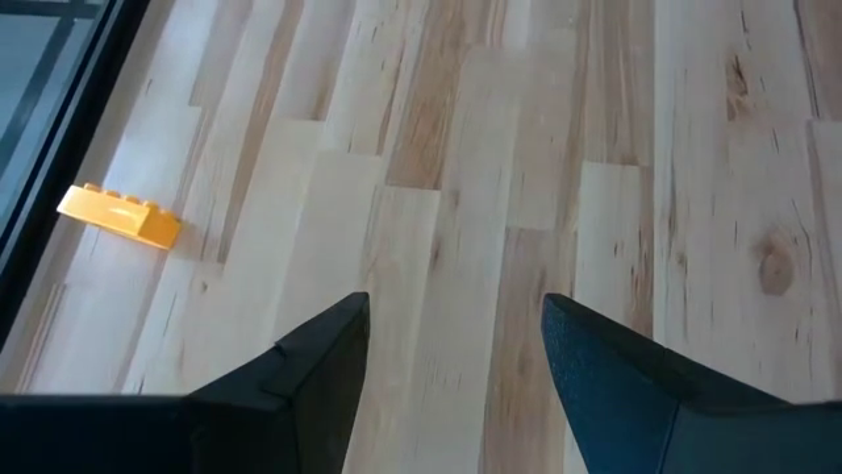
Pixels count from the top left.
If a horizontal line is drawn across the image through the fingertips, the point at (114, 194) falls above it.
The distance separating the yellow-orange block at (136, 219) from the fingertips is 248 mm.
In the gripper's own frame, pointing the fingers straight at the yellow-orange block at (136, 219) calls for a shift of 191 mm to the left and 22 mm down.
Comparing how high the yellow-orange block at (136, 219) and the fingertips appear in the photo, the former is higher.
